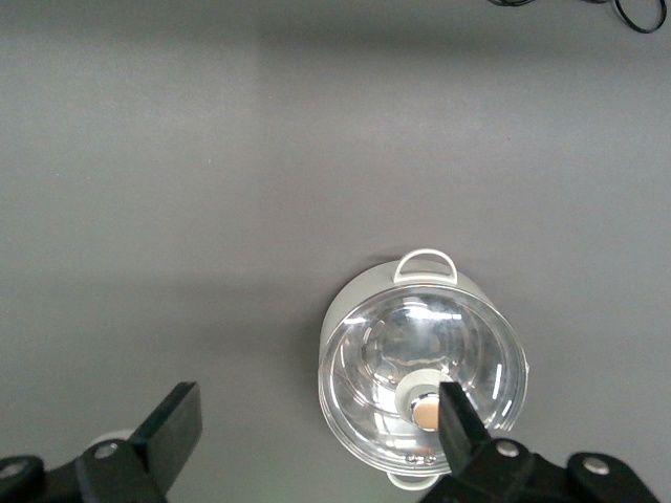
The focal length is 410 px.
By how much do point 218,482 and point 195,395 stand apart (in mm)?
603

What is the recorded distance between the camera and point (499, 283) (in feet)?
1.896

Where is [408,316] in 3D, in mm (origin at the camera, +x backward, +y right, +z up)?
(-554, 95, -87)

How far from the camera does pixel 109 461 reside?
0.333 feet

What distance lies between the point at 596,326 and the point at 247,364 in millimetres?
515

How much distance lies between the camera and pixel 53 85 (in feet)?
1.738

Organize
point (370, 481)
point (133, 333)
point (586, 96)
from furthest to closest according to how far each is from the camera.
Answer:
point (370, 481) → point (133, 333) → point (586, 96)

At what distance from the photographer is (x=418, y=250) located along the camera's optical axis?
0.447m

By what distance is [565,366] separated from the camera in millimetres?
601

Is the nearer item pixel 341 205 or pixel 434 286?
pixel 434 286

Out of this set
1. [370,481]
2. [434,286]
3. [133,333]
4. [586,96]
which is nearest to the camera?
[434,286]

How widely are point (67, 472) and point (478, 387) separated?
19.81 inches

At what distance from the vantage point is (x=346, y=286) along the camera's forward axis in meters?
0.545

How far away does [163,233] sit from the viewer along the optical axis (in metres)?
0.566

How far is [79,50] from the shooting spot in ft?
1.713

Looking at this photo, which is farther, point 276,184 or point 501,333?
point 276,184

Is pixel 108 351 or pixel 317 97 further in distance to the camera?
pixel 108 351

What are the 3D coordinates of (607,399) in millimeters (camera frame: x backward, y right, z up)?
(-611, 409, -223)

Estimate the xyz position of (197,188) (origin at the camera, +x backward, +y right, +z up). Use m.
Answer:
(-0.554, -0.193, 0.089)

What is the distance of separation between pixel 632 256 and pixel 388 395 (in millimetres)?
397

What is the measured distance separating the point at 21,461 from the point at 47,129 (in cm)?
58.2

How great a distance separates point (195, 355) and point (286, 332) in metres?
0.142

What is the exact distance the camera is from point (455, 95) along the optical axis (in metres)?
0.530
